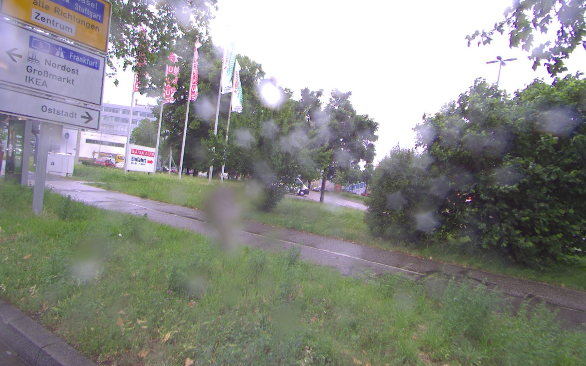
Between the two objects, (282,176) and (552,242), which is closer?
(552,242)

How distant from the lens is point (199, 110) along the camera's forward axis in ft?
152

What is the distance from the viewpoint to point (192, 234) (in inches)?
278

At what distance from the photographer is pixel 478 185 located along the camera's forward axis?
830cm

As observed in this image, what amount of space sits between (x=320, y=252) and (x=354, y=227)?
4684 millimetres

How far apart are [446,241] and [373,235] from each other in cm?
218

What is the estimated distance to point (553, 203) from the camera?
23.5 feet

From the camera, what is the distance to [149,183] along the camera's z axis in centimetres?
2088

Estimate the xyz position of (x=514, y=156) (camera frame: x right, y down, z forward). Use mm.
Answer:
(5962, -674, 8778)

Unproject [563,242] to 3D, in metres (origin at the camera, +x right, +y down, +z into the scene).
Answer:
(6.15, 1.30, 7.36)

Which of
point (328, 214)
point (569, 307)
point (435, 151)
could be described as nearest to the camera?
point (569, 307)

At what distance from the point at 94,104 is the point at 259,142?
579 centimetres

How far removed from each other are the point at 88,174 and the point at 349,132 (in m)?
17.6

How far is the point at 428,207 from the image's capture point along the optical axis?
924 centimetres

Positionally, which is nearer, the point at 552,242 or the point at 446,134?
the point at 552,242

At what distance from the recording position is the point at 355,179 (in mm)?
64454

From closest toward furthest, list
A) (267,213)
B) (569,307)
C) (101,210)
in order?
(569,307) → (101,210) → (267,213)

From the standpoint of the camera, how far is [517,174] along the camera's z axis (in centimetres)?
813

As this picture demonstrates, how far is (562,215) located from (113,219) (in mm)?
9808

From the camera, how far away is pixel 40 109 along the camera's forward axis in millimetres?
6685

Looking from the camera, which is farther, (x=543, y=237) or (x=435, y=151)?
(x=435, y=151)

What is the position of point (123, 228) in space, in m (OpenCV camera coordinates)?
(-3.42, 0.89, 6.44)

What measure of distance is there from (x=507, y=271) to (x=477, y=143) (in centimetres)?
306
